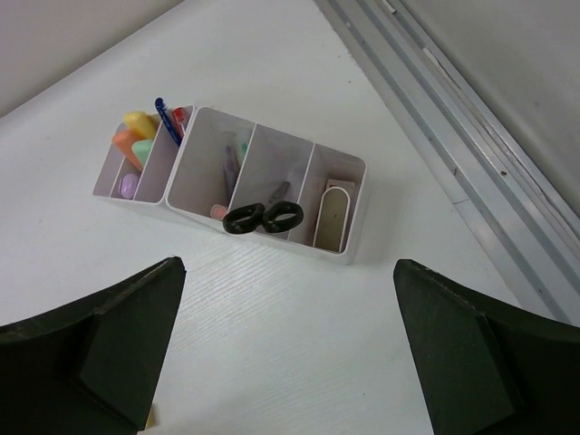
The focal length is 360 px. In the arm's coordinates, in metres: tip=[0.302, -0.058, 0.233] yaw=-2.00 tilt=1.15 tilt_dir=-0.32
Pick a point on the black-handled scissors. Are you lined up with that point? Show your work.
Black-handled scissors: pixel (242, 221)
Going straight down, the gripper lands at: (346, 296)
Gap right in the picture ≈ -0.063 m
Gap up in the picture ≈ 0.050 m
Picture right, in the arm's axes = (cos(yaw), sin(yaw)) = (cos(-2.00), sin(-2.00)) = (-0.416, -0.909)
Picture up, in the arm's axes = (-sin(yaw), cos(yaw)) = (0.909, -0.416)
Move = gap right · picture right + gap up · picture up = -0.063 · (-0.416, -0.909) + 0.050 · (0.909, -0.416) = (0.072, 0.036) m
Target = tip + move = (0.302, -0.058) + (0.072, 0.036) = (0.374, -0.022) m
Distance to move = √(0.072² + 0.036²) = 0.080 m
Lined up (within 0.02 m)? 0.080 ≥ 0.02, so no
